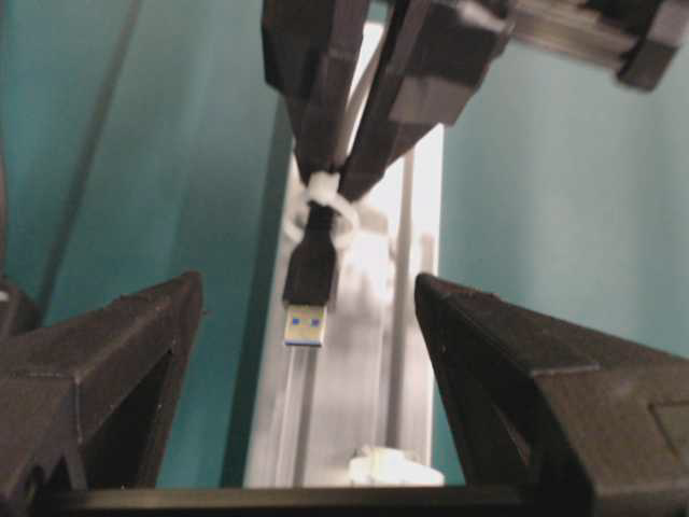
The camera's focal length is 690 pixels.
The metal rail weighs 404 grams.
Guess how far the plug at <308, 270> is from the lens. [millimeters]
195 millimeters
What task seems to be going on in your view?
A black robotic gripper seems to be handling a USB plug above a metal rail.
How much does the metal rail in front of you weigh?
404 grams
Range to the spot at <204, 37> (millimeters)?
318 millimeters
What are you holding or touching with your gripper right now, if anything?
Nothing visible
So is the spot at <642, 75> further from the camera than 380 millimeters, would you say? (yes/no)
no
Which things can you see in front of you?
Black robotic gripper, black USB plug, white ring, metal rail, pale connector, teal surface
